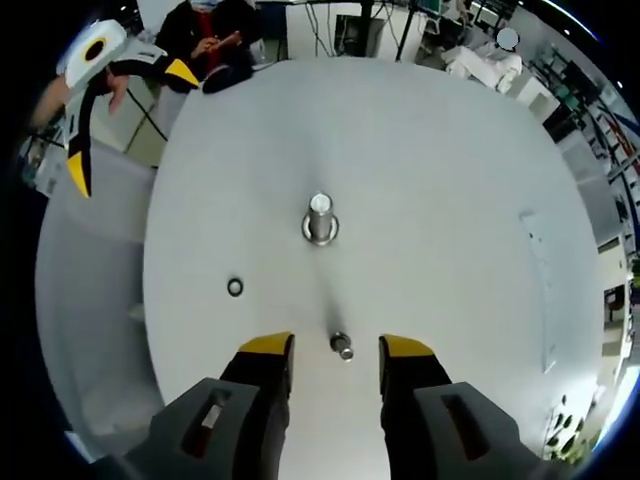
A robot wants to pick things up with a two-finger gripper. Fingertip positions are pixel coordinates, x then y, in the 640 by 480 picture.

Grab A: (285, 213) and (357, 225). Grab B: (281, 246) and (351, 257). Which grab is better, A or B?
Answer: A

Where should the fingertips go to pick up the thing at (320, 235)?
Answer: [[298, 216], [343, 222]]

